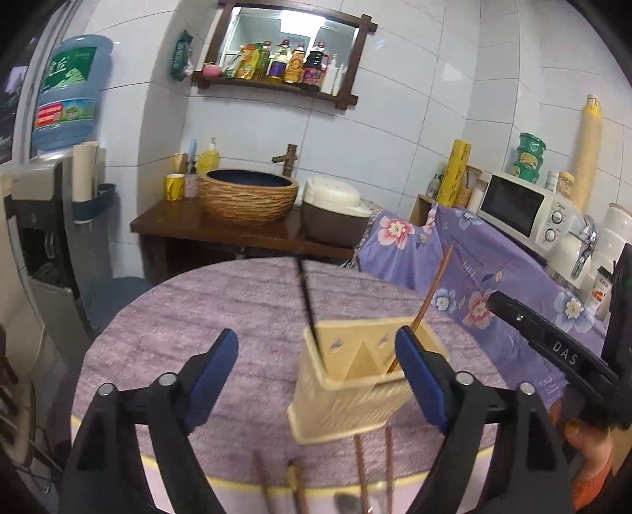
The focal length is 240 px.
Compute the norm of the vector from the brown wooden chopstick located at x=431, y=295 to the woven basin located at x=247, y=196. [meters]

about 0.620 m

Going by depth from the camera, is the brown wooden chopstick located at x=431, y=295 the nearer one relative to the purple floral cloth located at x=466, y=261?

yes

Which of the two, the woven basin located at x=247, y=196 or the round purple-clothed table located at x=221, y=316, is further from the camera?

the woven basin

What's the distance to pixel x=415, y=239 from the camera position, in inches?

about 32.8 in

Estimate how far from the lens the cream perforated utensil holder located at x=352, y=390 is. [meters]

about 0.175 m

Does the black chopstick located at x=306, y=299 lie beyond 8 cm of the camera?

yes

